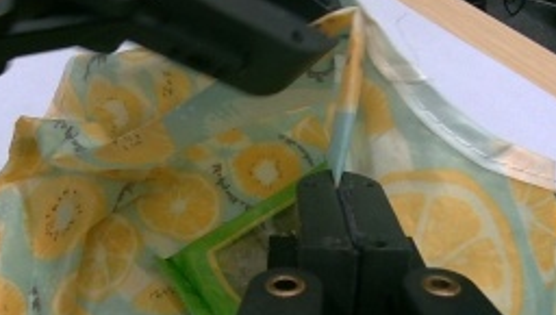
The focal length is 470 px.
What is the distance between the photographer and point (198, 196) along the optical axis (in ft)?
0.919

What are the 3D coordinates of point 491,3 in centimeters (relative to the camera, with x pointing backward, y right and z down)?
(-171.1, 77.7, -55.9)

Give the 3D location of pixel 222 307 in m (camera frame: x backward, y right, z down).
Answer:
(-0.230, -0.027, 0.074)

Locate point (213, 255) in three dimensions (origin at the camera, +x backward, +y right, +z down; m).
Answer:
(-0.248, -0.034, 0.052)

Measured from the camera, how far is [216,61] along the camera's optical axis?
0.086 m

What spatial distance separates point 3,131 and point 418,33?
13.41 inches

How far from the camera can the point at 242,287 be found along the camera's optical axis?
0.778 ft

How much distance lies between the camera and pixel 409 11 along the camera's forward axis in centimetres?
44.8

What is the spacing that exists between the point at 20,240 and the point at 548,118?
37.6cm

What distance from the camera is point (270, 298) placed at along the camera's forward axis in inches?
2.59

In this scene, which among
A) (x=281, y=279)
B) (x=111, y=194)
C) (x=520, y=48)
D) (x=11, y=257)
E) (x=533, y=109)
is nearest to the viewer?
(x=281, y=279)

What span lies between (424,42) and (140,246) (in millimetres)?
303

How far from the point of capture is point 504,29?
47.5cm

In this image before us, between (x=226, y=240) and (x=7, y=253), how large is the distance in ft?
0.353

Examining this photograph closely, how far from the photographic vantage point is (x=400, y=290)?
0.231 ft

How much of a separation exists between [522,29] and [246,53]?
180.9 centimetres

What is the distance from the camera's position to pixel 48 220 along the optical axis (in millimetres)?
247

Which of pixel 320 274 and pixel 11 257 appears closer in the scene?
pixel 320 274

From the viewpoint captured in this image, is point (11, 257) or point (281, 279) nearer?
point (281, 279)

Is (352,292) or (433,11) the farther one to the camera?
(433,11)

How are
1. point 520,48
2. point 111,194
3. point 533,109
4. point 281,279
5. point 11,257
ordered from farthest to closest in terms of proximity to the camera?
point 520,48 → point 533,109 → point 111,194 → point 11,257 → point 281,279

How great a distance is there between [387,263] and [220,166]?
0.217 meters

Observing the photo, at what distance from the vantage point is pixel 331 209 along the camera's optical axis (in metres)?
0.092
